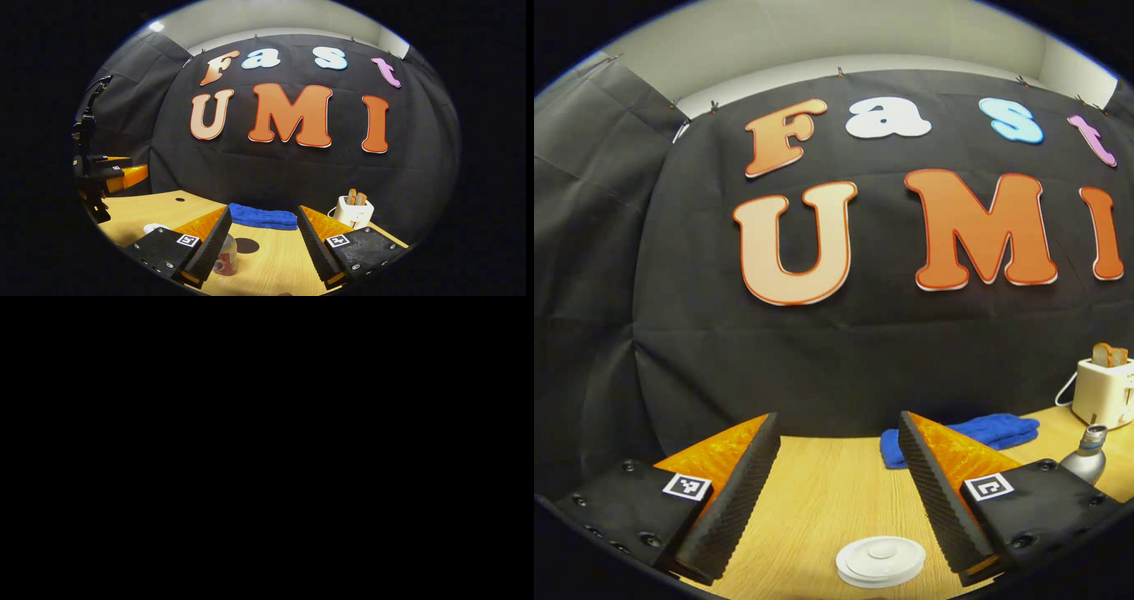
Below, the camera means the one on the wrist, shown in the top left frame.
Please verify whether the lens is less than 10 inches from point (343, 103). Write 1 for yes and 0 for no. 0
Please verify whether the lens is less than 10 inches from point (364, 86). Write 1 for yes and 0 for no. 0
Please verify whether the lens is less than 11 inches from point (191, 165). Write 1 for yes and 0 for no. 0
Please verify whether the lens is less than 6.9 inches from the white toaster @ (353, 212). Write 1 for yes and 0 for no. 0
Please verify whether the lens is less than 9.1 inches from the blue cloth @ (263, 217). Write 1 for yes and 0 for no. 0
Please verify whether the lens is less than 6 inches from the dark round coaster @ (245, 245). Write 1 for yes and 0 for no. 0
